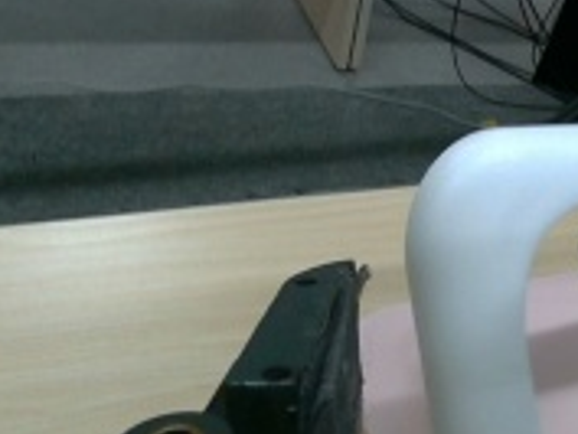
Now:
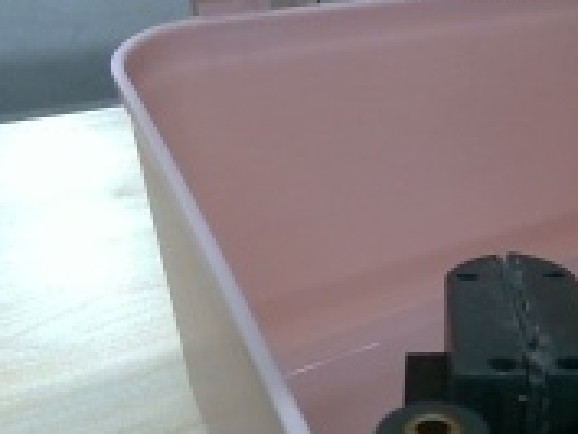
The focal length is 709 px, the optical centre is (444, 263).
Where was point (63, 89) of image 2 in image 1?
[91, 25]
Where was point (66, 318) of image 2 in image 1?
out of view
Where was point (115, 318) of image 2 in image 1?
out of view
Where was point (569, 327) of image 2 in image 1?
on the gripper
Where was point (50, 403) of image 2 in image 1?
out of view
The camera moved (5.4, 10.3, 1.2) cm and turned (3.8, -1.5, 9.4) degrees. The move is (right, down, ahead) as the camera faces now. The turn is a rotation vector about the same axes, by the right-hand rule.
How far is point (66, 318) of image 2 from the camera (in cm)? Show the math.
Match in image 1: out of view, so can't triangulate
Estimated depth ≈ 26.7 cm
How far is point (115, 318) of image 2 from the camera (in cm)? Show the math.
Match in image 1: out of view, so can't triangulate
Estimated depth ≈ 27.0 cm
